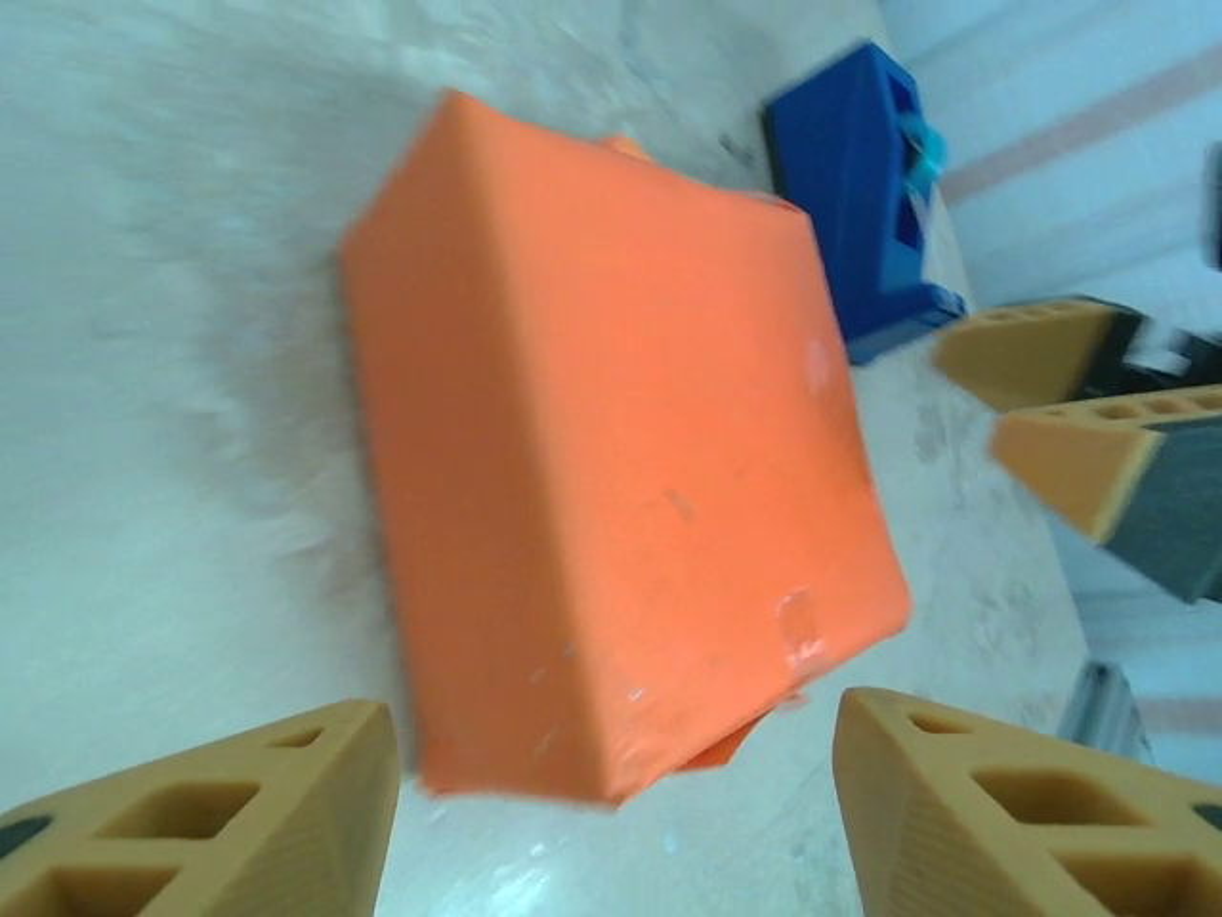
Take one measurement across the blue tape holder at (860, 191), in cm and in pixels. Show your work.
Real span ≈ 14.9 cm
Edge pixels: (817, 70), (932, 329)
Apparent span = √((932 − 817)² + (329 − 70)²) = 283 px
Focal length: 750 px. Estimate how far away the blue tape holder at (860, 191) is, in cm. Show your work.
Depth = focal length × real span ÷ apparent span = 750 × 14.9 ÷ 283 = 39.5 cm
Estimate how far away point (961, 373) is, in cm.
29.4
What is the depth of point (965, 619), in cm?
46.4
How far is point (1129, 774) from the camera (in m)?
0.068
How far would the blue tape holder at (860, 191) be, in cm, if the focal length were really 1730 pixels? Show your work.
Depth = focal length × real span ÷ apparent span = 1730 × 14.9 ÷ 283 = 91.1 cm
